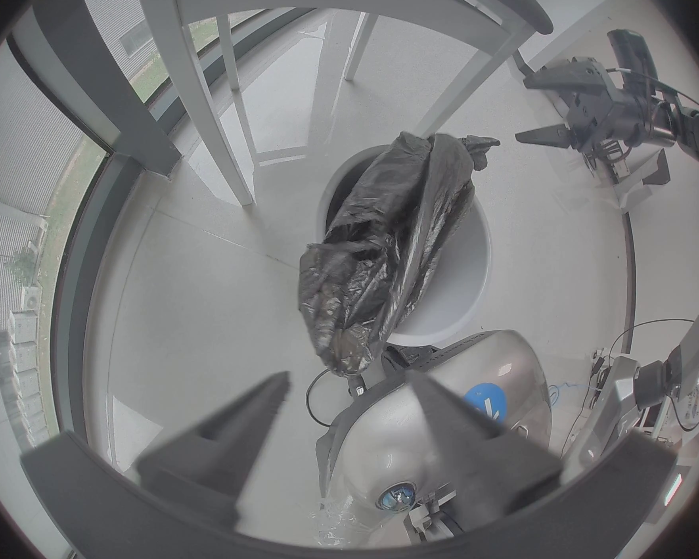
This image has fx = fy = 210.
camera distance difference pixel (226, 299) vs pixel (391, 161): 207 mm
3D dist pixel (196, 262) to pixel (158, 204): 177 mm
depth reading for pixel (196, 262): 363 mm
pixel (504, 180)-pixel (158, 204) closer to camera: pixel (158, 204)
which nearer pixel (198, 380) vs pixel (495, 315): pixel (198, 380)
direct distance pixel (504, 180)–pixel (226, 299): 911 mm
